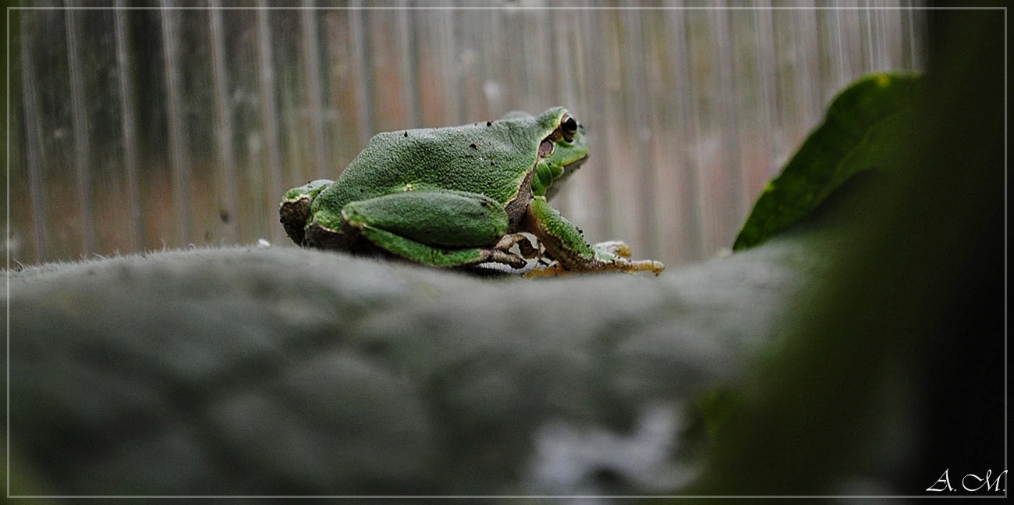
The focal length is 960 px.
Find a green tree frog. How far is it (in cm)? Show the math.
Position in the image: (459, 197)
Edges: (283, 200), (657, 261)
Size in the image = sqrt((657 - 283)**2 + (261 - 200)**2) = 379 px
Physical size ~ 4.7 cm
Distance = focal length * physical size / size in the image = 960 * 4.7 / 379 = 11.9 cm
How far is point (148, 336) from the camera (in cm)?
6.5
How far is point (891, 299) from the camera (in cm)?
5.2
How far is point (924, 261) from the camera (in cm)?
5.2
